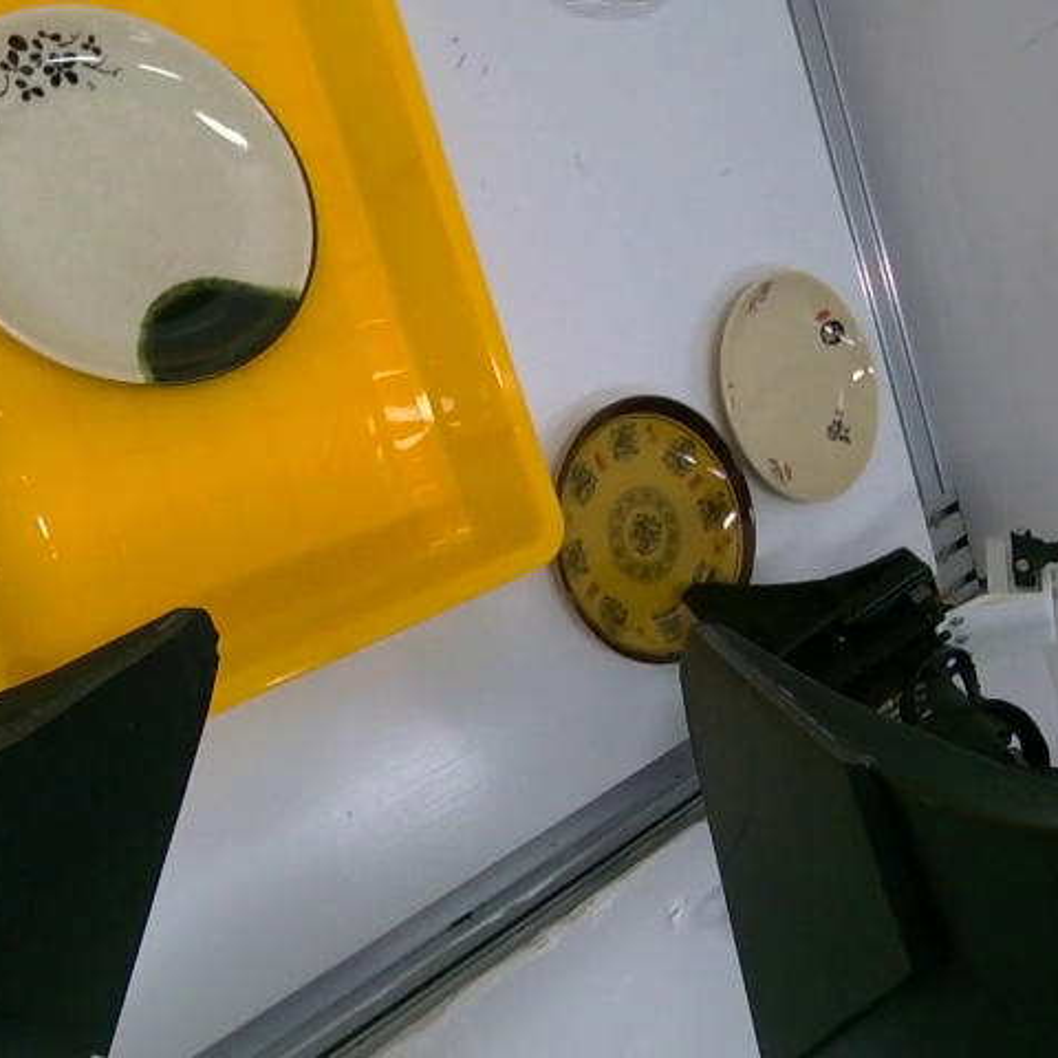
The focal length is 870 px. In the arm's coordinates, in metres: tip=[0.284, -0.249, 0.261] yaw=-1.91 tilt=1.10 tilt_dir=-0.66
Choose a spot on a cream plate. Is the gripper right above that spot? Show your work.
Cream plate: at (113, 197)
Going straight down, the gripper lands at: (149, 639)
Error right in the picture ≈ -0.028 m
Error up in the picture ≈ 0.179 m
Picture right, in the arm's axes = (cos(yaw), sin(yaw)) = (cos(-1.91), sin(-1.91)) = (-0.333, -0.943)
Picture up, in the arm's axes = (-sin(yaw), cos(yaw)) = (0.943, -0.333)
Move = error right · picture right + error up · picture up = -0.028 · (-0.333, -0.943) + 0.179 · (0.943, -0.333) = (0.178, -0.033) m
Goal = tip + move = (0.284, -0.249) + (0.178, -0.033) = (0.462, -0.282) m
Length of the move = √(0.178² + (-0.033)²) = 0.181 m
Lined up (within 0.02 m)? 0.181 ≥ 0.02, so no
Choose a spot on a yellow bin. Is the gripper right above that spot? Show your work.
Yellow bin: at (329, 494)
Going straight down, the gripper lands at: (149, 639)
Error right in the picture ≈ 0.076 m
Error up in the picture ≈ 0.068 m
Picture right, in the arm's axes = (cos(yaw), sin(yaw)) = (cos(-1.91), sin(-1.91)) = (-0.333, -0.943)
Picture up, in the arm's axes = (-sin(yaw), cos(yaw)) = (0.943, -0.333)
Move = error right · picture right + error up · picture up = 0.076 · (-0.333, -0.943) + 0.068 · (0.943, -0.333) = (0.039, -0.094) m
Goal = tip + move = (0.284, -0.249) + (0.039, -0.094) = (0.323, -0.343) m
Length of the move = √(0.039² + (-0.094)²) = 0.102 m
Lined up (within 0.02 m)? 0.102 ≥ 0.02, so no
